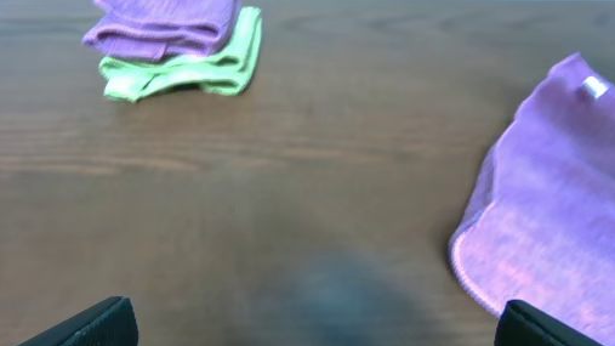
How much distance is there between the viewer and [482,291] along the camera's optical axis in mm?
246

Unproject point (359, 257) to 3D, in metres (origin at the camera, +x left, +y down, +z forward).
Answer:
(-0.035, 0.057, 0.263)

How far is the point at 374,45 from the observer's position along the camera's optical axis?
0.474 meters

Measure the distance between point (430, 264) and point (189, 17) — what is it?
298 mm

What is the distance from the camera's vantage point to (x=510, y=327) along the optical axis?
3.48 inches

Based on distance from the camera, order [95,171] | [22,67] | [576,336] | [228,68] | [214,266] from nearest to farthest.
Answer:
[576,336] < [214,266] < [95,171] < [228,68] < [22,67]

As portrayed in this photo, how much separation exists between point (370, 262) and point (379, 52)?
28.8 cm

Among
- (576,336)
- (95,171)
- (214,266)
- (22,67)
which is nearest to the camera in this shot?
(576,336)

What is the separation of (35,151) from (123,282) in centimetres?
15.7

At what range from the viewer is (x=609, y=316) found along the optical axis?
0.240 m

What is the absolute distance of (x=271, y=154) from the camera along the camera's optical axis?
0.330 meters

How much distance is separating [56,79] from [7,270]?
221mm

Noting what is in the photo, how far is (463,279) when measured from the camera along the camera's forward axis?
0.251 metres

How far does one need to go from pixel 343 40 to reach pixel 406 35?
0.085 m

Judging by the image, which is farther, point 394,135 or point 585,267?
point 394,135

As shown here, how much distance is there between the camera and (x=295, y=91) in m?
0.397

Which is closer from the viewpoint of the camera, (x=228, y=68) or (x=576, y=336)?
(x=576, y=336)

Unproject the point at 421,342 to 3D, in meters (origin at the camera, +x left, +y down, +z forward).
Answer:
(-0.066, 0.098, 0.224)

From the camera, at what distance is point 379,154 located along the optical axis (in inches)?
13.24

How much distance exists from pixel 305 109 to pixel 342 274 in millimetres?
177

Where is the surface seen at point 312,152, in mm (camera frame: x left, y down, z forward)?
(-4, -17, 335)

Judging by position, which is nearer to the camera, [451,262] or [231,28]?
[451,262]

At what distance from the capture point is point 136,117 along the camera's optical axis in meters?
0.357
